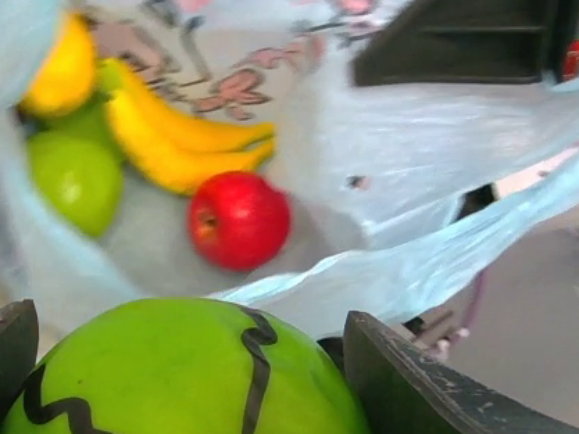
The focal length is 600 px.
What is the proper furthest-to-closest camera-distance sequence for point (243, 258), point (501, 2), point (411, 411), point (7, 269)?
point (243, 258) > point (7, 269) > point (501, 2) > point (411, 411)

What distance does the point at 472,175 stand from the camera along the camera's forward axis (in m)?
0.291

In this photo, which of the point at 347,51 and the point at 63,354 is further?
the point at 347,51

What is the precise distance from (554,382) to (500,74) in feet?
1.471

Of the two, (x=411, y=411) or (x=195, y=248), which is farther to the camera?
(x=195, y=248)

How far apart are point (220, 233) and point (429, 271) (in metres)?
0.198

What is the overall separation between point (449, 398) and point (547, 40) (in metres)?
0.220

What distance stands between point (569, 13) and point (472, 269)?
110 mm

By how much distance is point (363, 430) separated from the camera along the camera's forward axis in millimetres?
111

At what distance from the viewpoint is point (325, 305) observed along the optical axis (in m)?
0.311

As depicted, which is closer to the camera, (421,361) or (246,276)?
(421,361)

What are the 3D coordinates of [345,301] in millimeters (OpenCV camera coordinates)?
(27, 43, 308)

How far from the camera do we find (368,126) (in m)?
0.308

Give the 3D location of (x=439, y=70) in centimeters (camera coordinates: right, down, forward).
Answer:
(6.7, -6.6, 28.6)

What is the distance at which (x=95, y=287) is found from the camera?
0.873 ft

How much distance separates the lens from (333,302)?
0.310 metres

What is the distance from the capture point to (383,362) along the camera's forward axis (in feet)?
0.372

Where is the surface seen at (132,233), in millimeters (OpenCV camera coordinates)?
(-122, 13, 456)

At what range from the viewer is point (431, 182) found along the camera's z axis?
0.973 feet

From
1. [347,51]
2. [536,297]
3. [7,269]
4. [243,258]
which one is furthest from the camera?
[536,297]

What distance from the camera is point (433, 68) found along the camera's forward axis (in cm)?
28.6

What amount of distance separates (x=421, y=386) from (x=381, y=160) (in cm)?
21.8

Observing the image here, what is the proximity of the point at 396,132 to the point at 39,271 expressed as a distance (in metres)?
0.182
